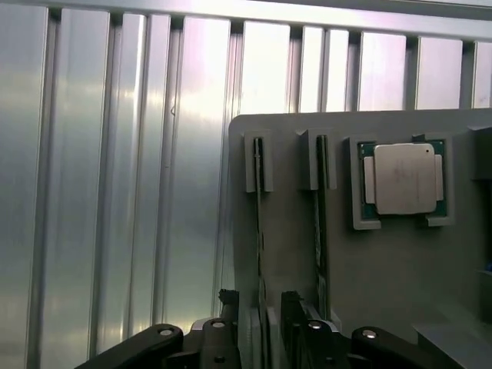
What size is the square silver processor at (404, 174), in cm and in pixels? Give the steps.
Physical size ≈ 4.2 cm
Edges: (404, 143), (406, 213)
Apparent size = √((406 − 404)² + (213 − 143)²) = 70 px
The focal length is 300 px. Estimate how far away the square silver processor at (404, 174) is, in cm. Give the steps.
Depth = focal length × physical size / apparent size = 300 × 4.2 / 70 = 18.0 cm
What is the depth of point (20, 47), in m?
0.20
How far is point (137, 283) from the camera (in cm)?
19.7
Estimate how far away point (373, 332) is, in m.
0.09
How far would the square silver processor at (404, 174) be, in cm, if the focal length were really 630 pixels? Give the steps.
Depth = focal length × physical size / apparent size = 630 × 4.2 / 70 = 37.8 cm
